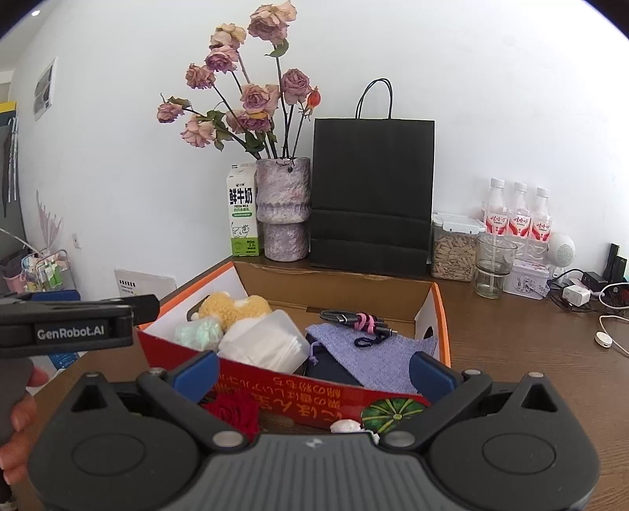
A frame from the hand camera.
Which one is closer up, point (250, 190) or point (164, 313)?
Point (164, 313).
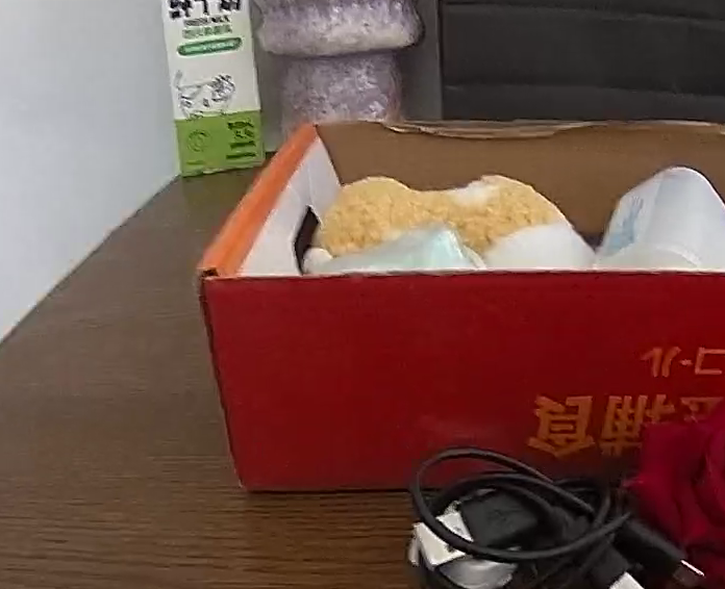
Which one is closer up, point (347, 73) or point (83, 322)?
Point (83, 322).
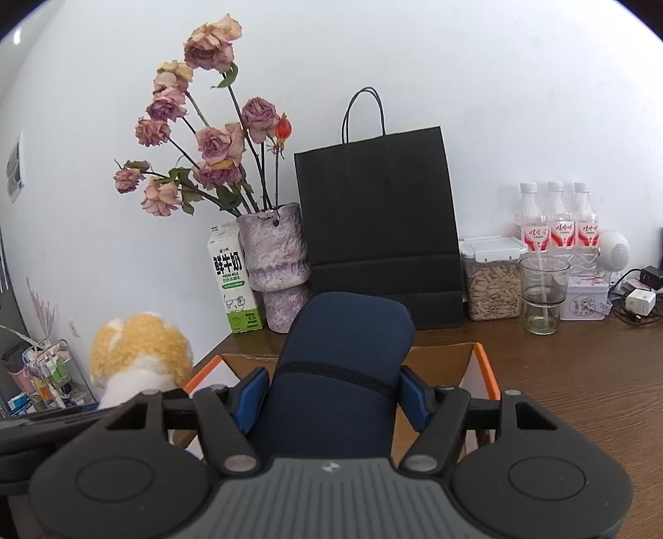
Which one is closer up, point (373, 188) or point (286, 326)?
Point (373, 188).
